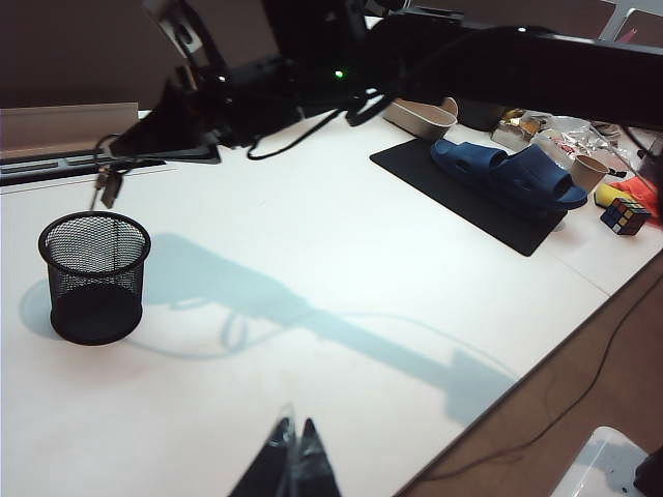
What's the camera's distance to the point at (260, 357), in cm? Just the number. 49.9
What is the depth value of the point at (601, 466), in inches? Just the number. 20.4
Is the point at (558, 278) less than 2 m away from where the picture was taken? yes
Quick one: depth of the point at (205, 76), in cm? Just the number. 36.4
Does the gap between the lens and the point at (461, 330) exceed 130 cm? no
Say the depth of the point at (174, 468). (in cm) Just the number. 39.0
